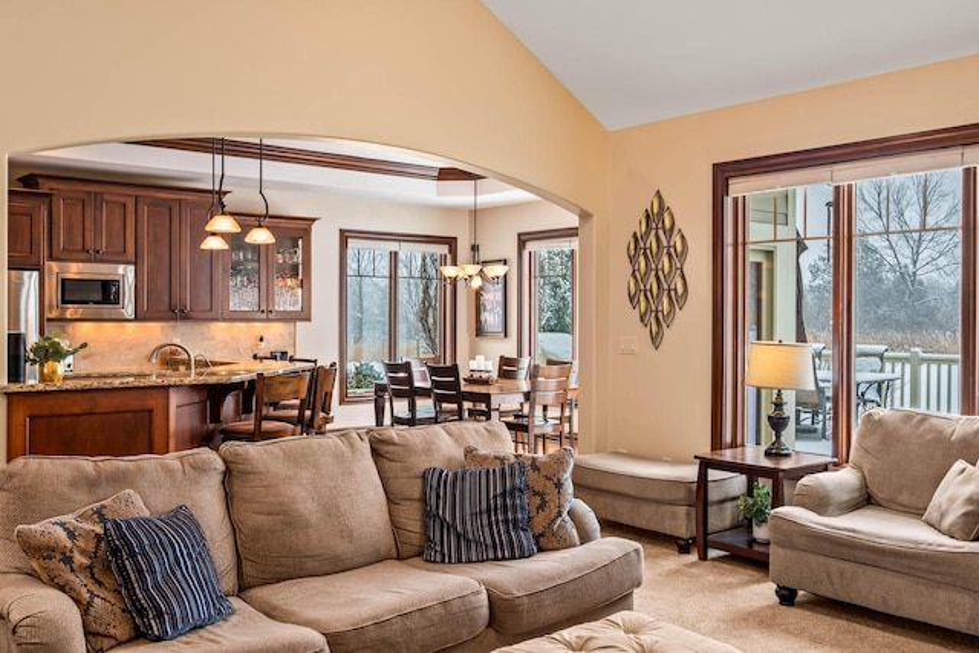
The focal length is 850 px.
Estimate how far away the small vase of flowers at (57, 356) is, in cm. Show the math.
Edges: (29, 348), (87, 348)
Physical size ≈ 30.3 cm
Size in pixels = 87 − 29 = 58 px
Depth = focal length × physical size ÷ size in pixels = 850 × 30.3 ÷ 58 = 444.1 cm
